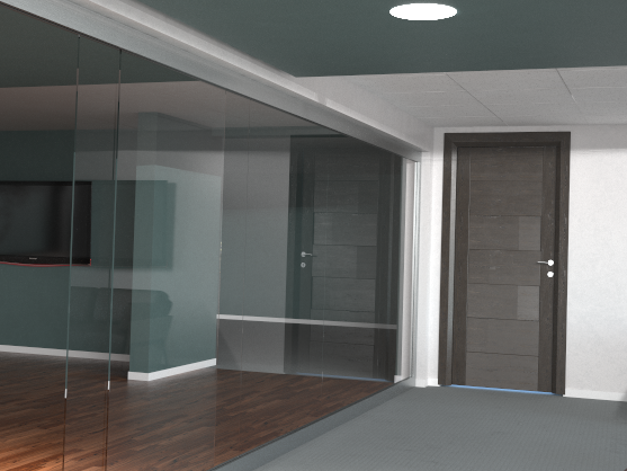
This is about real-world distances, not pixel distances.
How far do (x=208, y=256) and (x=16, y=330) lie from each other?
5950mm

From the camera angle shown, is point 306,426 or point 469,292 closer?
point 306,426

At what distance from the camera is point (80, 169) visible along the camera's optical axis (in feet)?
11.7

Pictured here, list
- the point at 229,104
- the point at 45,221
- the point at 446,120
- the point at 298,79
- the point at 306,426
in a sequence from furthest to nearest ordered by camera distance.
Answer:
the point at 45,221, the point at 446,120, the point at 306,426, the point at 298,79, the point at 229,104

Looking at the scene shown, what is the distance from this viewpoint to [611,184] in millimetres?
8075

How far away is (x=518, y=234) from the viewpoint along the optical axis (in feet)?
27.4

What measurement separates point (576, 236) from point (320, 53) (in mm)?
4234

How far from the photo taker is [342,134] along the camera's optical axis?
6441 mm

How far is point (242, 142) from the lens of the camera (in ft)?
16.1

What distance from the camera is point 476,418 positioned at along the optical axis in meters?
6.94

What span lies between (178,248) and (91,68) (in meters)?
0.97

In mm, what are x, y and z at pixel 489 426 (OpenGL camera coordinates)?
(1152, -1253, -6640)

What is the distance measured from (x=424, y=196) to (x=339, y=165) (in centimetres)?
221

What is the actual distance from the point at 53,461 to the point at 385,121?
3331 mm

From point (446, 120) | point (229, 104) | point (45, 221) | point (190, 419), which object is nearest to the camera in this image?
point (190, 419)

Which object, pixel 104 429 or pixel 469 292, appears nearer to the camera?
pixel 104 429

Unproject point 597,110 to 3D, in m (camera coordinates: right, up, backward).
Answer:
(2.06, 0.91, -7.33)

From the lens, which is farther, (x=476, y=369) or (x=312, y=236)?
(x=476, y=369)

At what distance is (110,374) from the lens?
3.78m

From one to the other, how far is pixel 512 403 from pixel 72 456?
476 centimetres

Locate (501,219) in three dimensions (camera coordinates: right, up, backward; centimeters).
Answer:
(157, 14, -840)

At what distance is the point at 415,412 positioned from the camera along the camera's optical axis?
708 cm

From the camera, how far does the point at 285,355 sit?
5.55 m
